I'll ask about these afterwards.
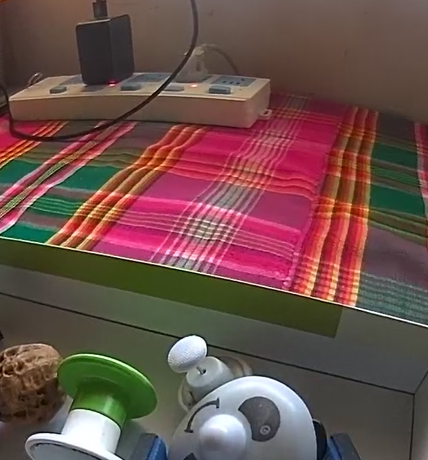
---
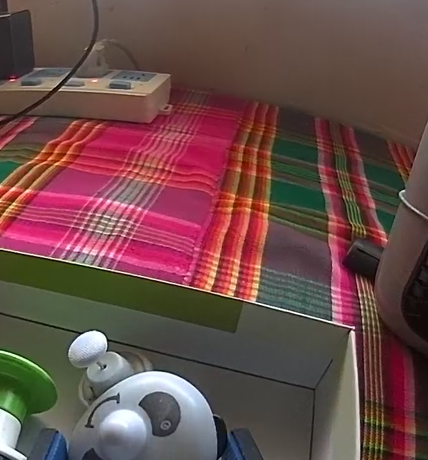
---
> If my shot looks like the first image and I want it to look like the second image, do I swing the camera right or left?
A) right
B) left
A
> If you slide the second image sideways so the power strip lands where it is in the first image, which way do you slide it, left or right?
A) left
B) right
B
